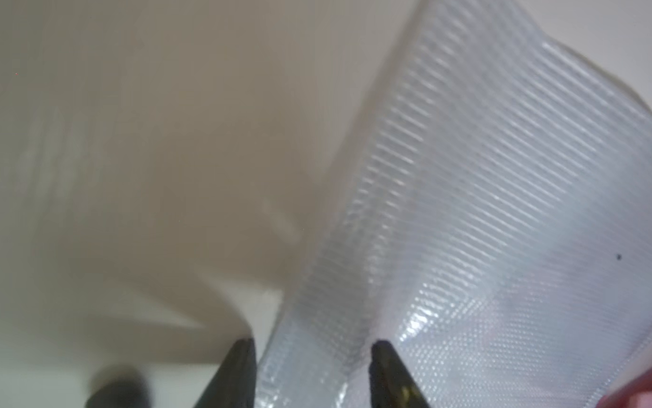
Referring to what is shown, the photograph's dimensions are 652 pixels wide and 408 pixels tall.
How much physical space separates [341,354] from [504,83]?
87 millimetres

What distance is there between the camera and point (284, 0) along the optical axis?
0.059 m

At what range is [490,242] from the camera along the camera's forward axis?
107 millimetres

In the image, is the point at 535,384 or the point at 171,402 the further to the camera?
the point at 535,384

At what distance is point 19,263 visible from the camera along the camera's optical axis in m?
0.065

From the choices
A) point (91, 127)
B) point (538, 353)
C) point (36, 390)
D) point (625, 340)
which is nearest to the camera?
point (91, 127)

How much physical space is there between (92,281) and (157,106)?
0.139 feet

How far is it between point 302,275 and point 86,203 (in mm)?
54

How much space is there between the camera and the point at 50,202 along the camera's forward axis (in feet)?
0.203

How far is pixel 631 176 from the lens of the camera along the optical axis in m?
0.114

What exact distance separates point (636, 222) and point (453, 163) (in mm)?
95

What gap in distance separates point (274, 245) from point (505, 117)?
70 mm

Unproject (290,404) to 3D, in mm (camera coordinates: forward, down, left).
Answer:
(106, 59, 12)

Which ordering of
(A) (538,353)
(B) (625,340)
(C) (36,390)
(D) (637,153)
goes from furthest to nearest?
1. (B) (625,340)
2. (A) (538,353)
3. (D) (637,153)
4. (C) (36,390)

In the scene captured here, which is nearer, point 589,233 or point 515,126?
point 515,126

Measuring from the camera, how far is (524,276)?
0.394 ft

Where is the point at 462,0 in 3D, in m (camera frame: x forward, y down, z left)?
(0.069, -0.042, -0.030)

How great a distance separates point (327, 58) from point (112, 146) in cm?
4.7

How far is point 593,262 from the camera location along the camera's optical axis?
13.0 centimetres

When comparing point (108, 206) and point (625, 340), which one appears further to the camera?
point (625, 340)

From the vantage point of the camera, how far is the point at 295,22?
6.2cm

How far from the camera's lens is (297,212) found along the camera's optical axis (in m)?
0.081

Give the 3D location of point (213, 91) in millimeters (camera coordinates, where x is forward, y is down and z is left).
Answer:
(63, -22, 23)
